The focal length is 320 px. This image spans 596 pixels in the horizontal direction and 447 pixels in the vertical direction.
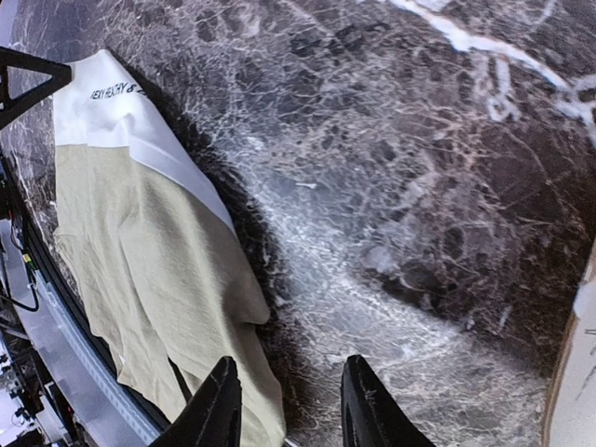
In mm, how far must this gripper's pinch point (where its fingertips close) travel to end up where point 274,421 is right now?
55

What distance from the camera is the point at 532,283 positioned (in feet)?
0.28

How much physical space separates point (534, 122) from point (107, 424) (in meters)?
0.59

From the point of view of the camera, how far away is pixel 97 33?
7.22 inches

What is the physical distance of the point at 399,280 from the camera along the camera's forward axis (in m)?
0.11

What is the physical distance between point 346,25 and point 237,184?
8.2cm

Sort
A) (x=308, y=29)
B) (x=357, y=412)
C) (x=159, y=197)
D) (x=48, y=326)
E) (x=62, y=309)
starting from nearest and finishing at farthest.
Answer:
(x=357, y=412) → (x=308, y=29) → (x=159, y=197) → (x=62, y=309) → (x=48, y=326)

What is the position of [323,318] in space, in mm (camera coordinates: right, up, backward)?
(15, -40, -132)

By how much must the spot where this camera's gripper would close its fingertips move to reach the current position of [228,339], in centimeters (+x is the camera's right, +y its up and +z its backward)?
(-2.5, 0.4, -3.1)

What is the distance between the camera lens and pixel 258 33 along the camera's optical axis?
0.389 ft

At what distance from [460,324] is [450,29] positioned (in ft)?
0.34

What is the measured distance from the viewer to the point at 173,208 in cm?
12.6

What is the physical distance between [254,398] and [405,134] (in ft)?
0.40

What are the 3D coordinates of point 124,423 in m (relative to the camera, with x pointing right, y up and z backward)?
(-0.214, -0.259, -0.320)

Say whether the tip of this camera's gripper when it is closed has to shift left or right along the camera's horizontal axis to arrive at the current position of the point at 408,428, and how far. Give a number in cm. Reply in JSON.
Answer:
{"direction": "right", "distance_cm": 2.7}

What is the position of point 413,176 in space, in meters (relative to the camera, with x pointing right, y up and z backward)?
(0.042, 0.016, -0.102)

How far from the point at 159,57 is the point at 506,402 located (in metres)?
0.24

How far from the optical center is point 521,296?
0.290 feet

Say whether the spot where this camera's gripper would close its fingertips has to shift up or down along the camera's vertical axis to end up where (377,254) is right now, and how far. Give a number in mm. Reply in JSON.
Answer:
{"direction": "up", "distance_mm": 40}

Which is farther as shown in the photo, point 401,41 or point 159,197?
point 159,197

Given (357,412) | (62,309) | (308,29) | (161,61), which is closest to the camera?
(357,412)

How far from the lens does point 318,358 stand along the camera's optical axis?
0.453 feet

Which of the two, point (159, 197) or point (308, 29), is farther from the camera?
point (159, 197)

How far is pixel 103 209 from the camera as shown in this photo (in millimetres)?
184

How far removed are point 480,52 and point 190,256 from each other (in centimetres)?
13.0

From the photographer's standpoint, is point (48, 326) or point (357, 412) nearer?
point (357, 412)

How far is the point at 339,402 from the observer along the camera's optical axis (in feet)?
0.45
